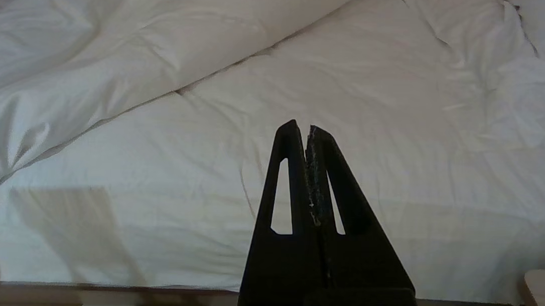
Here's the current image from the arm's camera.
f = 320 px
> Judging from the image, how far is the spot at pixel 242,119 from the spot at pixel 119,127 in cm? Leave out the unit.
17.5
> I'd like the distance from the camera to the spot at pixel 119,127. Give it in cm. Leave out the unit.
46.9
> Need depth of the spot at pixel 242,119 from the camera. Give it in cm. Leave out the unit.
47.6
